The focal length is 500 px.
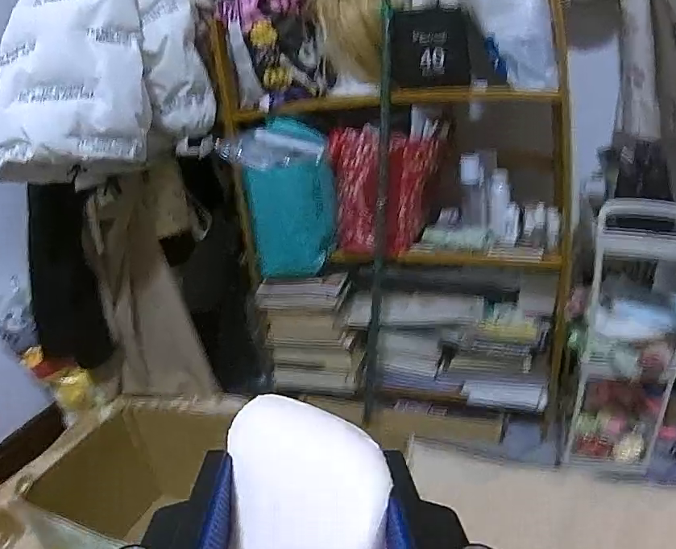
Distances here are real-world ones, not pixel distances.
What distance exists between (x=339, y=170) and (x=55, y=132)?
1.808 ft

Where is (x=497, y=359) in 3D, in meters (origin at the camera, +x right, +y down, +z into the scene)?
(0.356, 0.181, 1.053)

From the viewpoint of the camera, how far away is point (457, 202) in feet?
3.65

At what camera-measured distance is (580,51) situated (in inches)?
39.04

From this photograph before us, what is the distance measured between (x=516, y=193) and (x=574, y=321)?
34.3cm

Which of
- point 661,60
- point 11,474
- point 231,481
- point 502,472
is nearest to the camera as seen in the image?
point 231,481

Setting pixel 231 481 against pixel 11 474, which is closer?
pixel 231 481

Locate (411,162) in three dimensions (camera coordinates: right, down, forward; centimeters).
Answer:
(14.3, -22.1, 94.9)

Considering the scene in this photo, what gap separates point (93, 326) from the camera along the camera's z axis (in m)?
1.04

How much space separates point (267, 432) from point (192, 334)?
3.523 ft

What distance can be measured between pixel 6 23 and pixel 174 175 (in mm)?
707

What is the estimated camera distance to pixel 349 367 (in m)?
1.14

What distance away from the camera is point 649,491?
369 mm

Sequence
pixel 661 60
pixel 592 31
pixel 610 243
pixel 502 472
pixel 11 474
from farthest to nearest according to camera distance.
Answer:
pixel 11 474 > pixel 592 31 > pixel 661 60 > pixel 610 243 > pixel 502 472

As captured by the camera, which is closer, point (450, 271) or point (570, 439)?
point (570, 439)

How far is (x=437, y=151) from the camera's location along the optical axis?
98.3 cm

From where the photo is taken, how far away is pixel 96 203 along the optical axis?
3.224ft

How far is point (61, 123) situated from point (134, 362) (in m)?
0.65

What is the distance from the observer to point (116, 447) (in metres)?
0.37

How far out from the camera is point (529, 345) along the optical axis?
1009 millimetres

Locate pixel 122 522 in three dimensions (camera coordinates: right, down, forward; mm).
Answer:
(-187, 213, 364)

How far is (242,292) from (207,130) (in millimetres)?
421

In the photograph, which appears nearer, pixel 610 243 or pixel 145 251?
pixel 610 243
